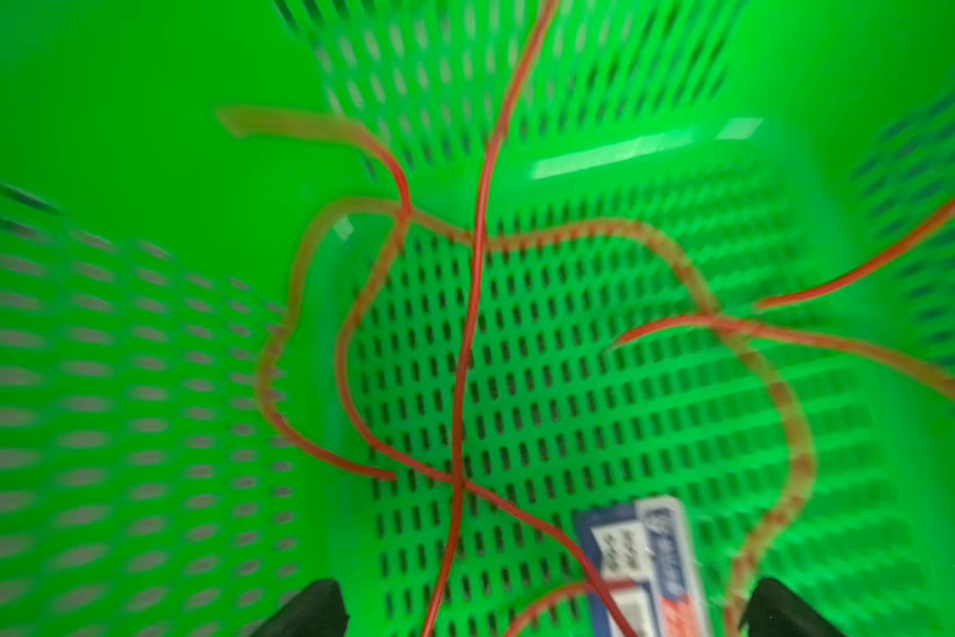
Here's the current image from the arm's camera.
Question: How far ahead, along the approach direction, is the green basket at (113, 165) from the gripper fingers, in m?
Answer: Something like 0.049 m.

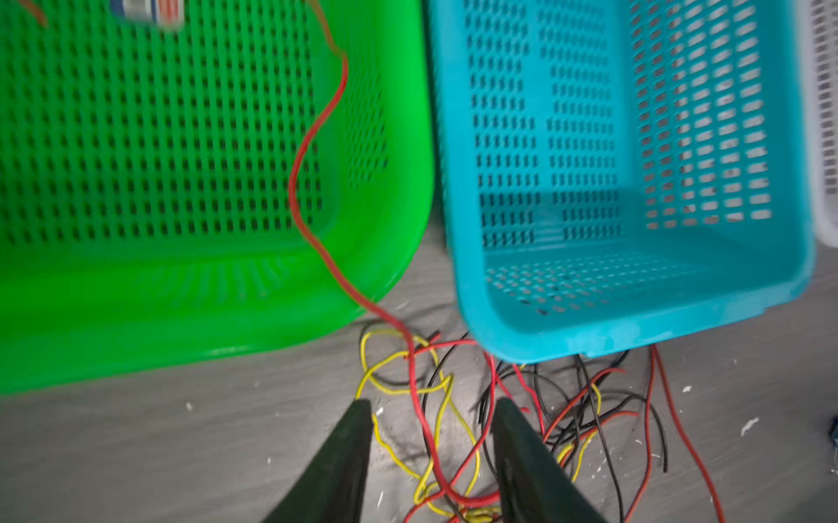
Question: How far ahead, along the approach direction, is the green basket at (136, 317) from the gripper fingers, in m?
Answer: Something like 0.013 m.

